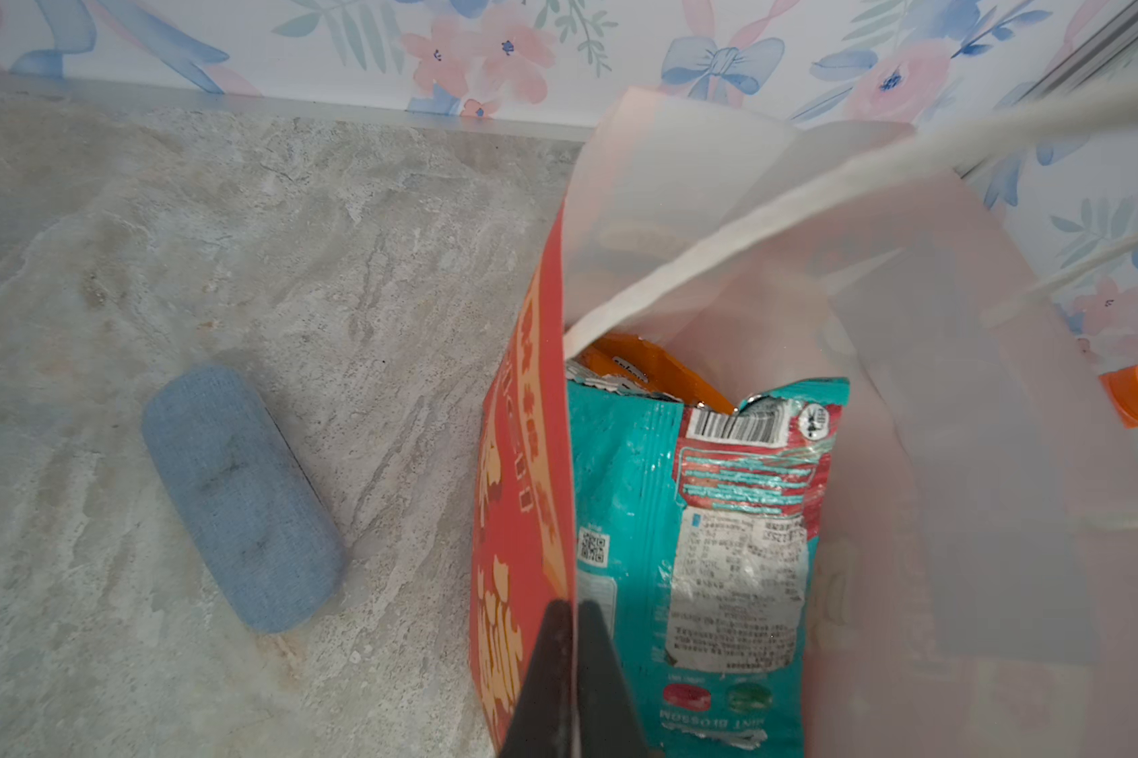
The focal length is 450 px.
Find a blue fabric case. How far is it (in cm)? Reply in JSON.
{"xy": [255, 518], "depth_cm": 25.5}
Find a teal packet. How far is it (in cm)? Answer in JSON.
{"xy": [699, 487], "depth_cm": 16.1}
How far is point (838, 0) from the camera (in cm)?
47.3
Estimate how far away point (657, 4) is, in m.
0.437
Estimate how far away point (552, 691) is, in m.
0.069
